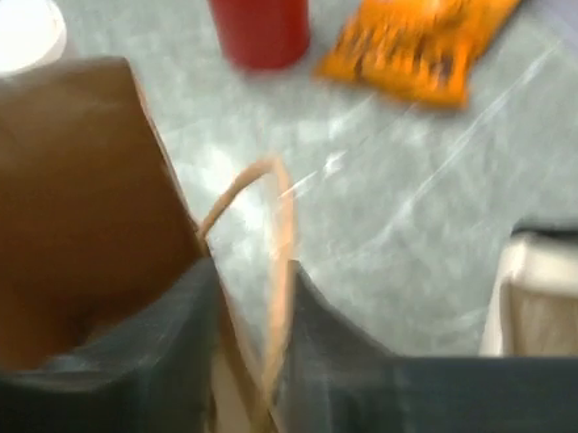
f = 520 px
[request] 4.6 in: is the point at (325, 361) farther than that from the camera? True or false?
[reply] False.
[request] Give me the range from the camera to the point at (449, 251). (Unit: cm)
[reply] 51.8 cm.
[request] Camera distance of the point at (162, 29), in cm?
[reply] 63.0 cm.
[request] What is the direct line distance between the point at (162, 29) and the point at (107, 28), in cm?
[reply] 7.3 cm.
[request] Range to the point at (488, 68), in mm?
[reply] 580 mm.
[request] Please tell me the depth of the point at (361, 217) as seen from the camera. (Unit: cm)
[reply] 53.5 cm.
